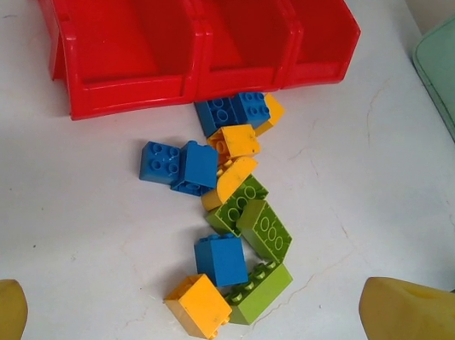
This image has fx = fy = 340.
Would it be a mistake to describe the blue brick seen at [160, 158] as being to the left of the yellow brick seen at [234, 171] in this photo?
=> No
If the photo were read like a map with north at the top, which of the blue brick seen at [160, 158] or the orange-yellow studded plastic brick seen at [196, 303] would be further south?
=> The orange-yellow studded plastic brick
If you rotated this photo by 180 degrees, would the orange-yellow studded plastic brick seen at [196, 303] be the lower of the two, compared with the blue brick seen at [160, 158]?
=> No
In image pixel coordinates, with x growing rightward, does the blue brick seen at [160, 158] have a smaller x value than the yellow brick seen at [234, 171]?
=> Yes
